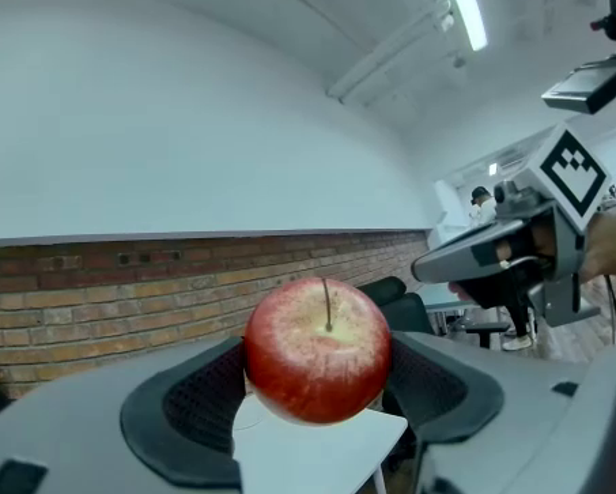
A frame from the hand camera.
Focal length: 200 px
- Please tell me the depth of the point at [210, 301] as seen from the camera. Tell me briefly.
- Roughly 29.8 in from the viewpoint.
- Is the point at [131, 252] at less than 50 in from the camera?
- yep
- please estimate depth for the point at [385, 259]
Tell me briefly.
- Approximately 72.0 in.
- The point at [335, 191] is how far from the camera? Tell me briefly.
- The camera is 50.5 in from the point at [335, 191].
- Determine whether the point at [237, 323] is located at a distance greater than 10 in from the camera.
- yep
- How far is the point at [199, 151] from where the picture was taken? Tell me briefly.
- Maybe 28.1 in.
